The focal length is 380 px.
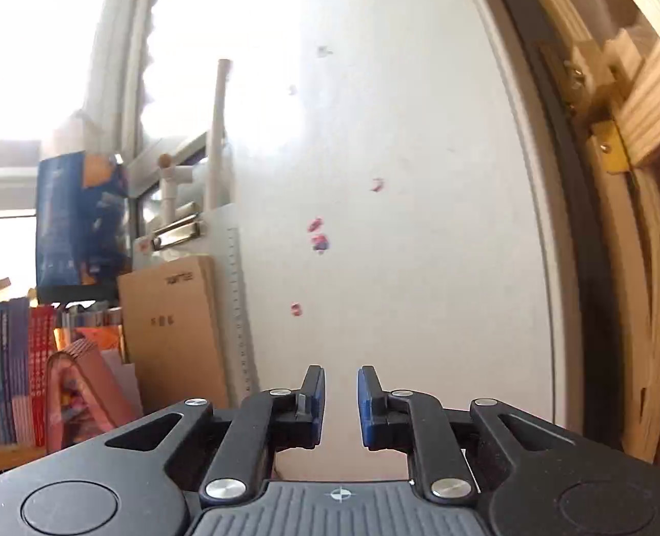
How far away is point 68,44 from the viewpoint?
65.5 cm

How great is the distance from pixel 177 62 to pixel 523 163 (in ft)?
2.15

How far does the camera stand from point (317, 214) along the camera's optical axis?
1.097ft

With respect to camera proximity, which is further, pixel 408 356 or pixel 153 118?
pixel 153 118

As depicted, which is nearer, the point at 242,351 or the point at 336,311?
the point at 336,311

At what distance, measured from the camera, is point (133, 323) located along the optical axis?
48.5 centimetres

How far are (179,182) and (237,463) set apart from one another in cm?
48.6

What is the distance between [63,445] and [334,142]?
401 millimetres

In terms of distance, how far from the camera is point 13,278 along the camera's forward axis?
0.47 metres

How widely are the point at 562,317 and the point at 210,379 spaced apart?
1.216ft

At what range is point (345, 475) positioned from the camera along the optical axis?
0.33m

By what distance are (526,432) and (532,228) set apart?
0.587ft

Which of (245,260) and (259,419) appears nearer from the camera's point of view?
(259,419)

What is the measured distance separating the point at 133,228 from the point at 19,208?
0.845 ft

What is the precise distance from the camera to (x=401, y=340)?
0.29m

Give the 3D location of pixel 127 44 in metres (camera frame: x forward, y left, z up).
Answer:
(0.749, 0.510, 0.565)

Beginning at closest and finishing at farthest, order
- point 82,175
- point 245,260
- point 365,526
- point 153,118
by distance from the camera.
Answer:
point 365,526, point 245,260, point 82,175, point 153,118

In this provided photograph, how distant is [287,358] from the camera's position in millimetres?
373

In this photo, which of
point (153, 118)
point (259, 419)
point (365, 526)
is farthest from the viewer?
point (153, 118)

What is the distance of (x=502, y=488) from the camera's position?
5.2 centimetres

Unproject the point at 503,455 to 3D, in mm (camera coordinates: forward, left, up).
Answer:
(63, -34, -36)

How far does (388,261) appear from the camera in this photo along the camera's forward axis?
0.952 ft

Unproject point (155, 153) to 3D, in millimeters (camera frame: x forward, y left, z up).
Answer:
(600, 304, 202)
